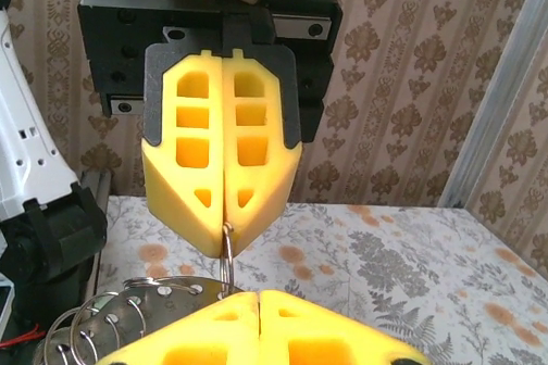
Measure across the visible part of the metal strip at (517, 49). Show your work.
Physical size ≈ 5.1 cm
Edges: (507, 45), (533, 56)
Size in the image = sqrt((533 - 507)^2 + (56 - 45)^2) = 28 px
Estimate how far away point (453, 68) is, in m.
0.81
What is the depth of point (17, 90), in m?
0.39
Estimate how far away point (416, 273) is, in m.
0.65
